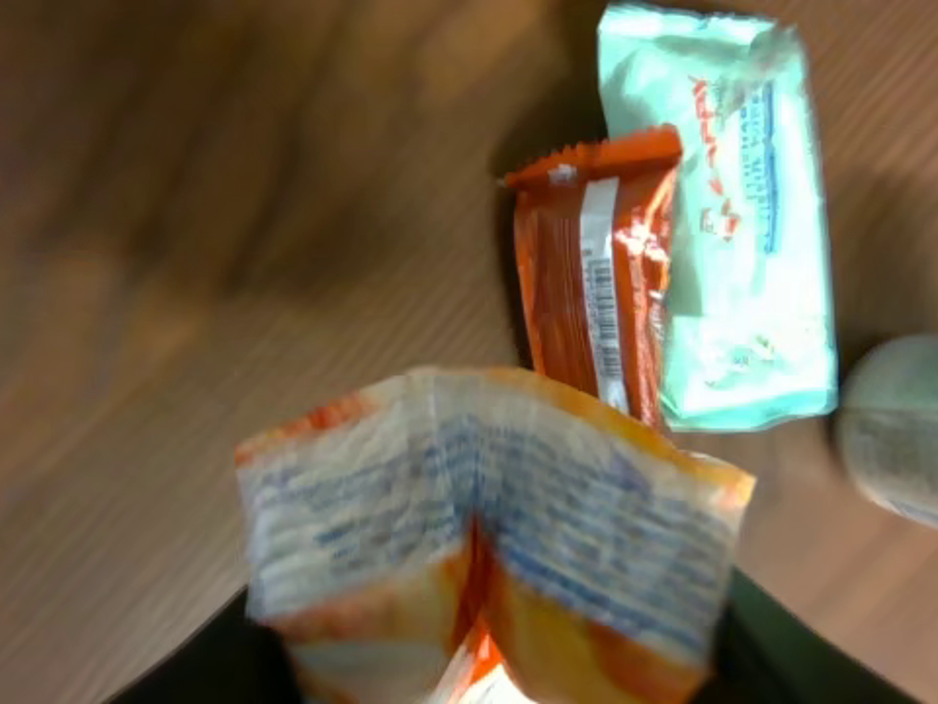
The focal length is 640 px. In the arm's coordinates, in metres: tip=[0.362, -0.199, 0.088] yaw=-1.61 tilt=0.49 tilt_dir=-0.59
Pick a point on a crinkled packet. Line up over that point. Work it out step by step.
Crinkled packet: pixel (573, 550)
Going straight down, the gripper lands at: (477, 582)
Offset right in the picture: about 0.003 m
Offset up in the picture: about 0.014 m
Picture right, in the arm's axes = (cos(yaw), sin(yaw)) = (cos(-1.61), sin(-1.61)) = (-0.039, -0.999)
Picture up, in the arm's axes = (-sin(yaw), cos(yaw)) = (0.999, -0.039)
Move = offset right * picture right + offset up * picture up = 0.003 * (-0.039, -0.999) + 0.014 * (0.999, -0.039) = (0.014, -0.004) m
Goal = tip + move = (0.362, -0.199) + (0.014, -0.004) = (0.376, -0.203) m
Distance to move = sqrt(0.014^2 + (-0.004)^2) = 0.015 m
Lined up before moving (within 0.02 m)? 0.015 < 0.02, so yes
